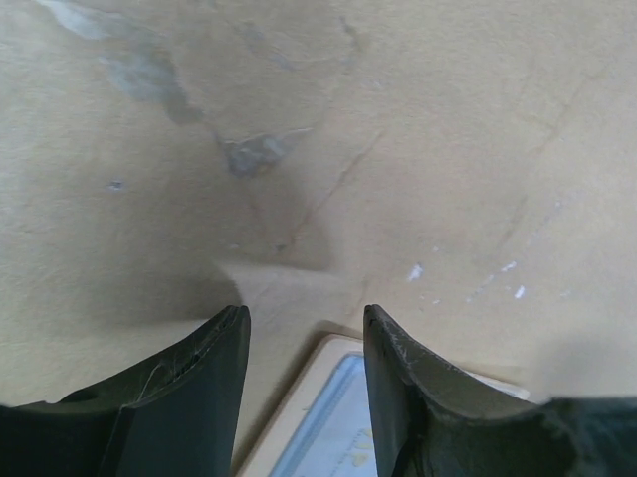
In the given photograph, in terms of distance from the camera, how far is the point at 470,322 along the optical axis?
20.7 centimetres

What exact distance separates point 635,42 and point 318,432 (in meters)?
0.216

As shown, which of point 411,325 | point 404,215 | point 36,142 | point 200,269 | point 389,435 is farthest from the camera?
point 411,325

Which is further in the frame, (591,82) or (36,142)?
(591,82)

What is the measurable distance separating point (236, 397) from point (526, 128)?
0.478 feet

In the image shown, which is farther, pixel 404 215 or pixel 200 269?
pixel 404 215

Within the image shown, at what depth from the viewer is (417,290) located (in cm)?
18.3

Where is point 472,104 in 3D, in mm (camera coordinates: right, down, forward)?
(56, -48, 153)

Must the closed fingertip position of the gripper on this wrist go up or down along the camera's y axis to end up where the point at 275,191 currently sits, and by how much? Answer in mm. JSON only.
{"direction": "up", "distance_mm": 42}

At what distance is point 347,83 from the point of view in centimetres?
13.3

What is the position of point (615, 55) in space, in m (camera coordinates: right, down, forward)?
(0.120, -0.074, 0.169)

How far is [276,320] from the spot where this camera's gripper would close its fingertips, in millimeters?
18

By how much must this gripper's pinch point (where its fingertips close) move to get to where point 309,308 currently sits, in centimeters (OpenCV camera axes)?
(0.1, 0.1, 1.7)

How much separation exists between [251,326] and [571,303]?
184mm

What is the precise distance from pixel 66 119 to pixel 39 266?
0.141ft

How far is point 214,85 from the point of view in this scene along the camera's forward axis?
0.389ft

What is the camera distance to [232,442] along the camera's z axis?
0.117 m

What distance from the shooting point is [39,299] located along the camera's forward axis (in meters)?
0.126

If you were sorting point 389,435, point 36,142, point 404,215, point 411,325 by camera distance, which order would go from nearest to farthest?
point 389,435 → point 36,142 → point 404,215 → point 411,325

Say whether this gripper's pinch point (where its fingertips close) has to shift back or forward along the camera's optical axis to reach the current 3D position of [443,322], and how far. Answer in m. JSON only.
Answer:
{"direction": "forward", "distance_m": 0.051}

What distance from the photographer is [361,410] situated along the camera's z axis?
20.5cm

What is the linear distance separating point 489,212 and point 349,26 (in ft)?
0.321

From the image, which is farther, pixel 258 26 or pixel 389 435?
pixel 258 26

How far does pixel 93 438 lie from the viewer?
0.048 meters

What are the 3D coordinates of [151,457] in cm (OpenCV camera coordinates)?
(-2.5, 3.2, 6.3)

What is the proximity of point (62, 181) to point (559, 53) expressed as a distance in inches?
6.82

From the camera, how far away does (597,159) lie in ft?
0.629
